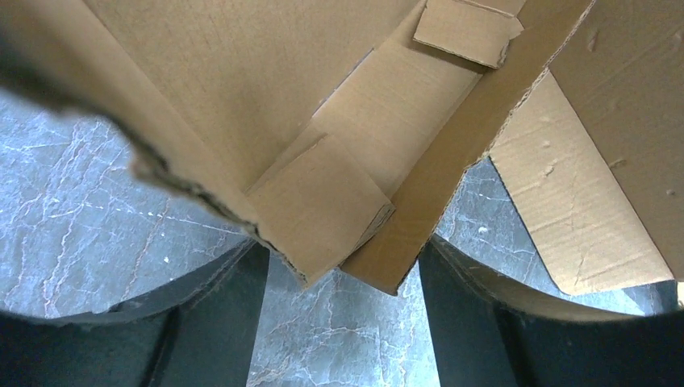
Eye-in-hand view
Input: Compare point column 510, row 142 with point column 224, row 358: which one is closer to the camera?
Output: point column 224, row 358
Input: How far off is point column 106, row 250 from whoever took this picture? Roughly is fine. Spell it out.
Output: six inches
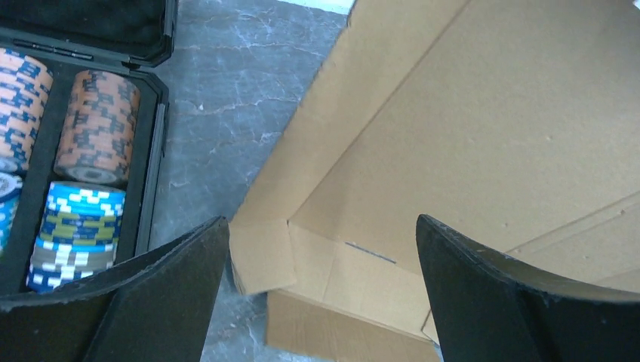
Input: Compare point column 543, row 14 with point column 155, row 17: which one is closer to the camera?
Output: point column 543, row 14
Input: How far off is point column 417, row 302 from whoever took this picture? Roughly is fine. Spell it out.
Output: thirteen inches
